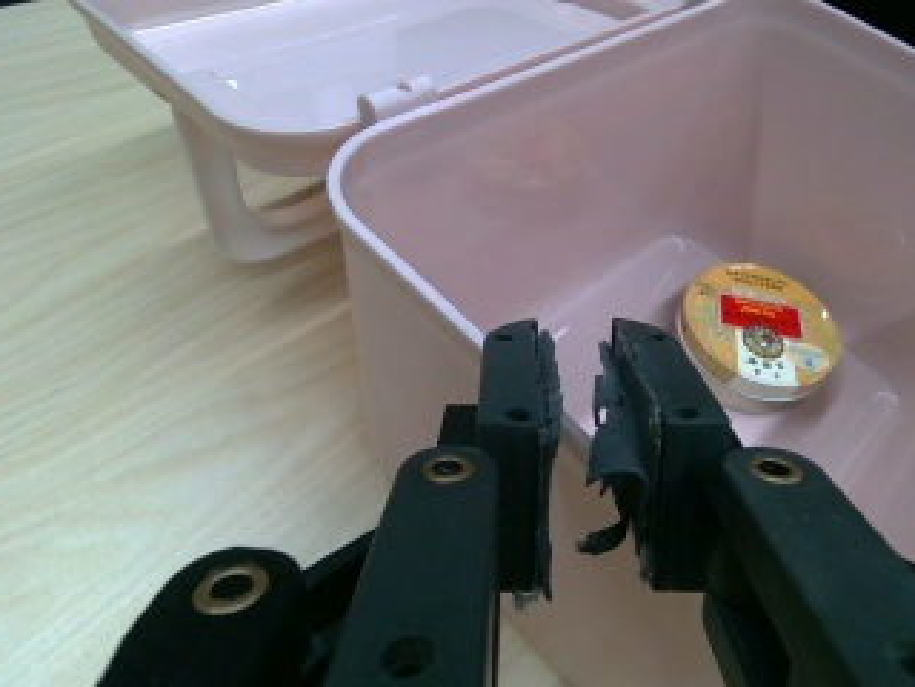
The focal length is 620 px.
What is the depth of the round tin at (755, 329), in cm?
27.8
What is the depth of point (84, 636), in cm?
18.6
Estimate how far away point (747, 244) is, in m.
0.31
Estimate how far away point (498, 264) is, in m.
0.23
